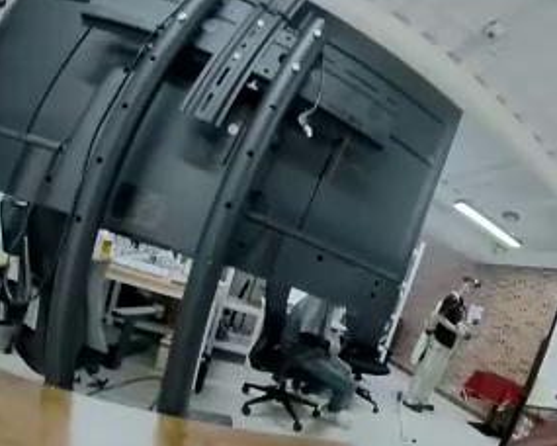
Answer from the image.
Operator: Work out how far pixel <458, 190> is from the camera's viewpoint. No need to be exact.
Robot: 3.5 metres.
Operator: Would you say pixel <511, 386> sits under 1 metre away from the camera? Yes or no?
Robot: No.
Operator: How far away from the viewer does pixel <378, 225> sit? No need to be exact.
Robot: 0.7 metres.
Operator: Which is the more faraway one, pixel <235, 325> or pixel <329, 108>?
Robot: Pixel <235, 325>.
Operator: What's the depth of pixel <301, 435> in this frame? No need to be exact.
Robot: 1.7 metres.
Operator: Estimate how far from the lens pixel <479, 358> is. No need to be exact.
Robot: 3.1 metres.
Operator: Distance from pixel <329, 108> to pixel <511, 386>? No need to be exact.
Robot: 3.6 metres.
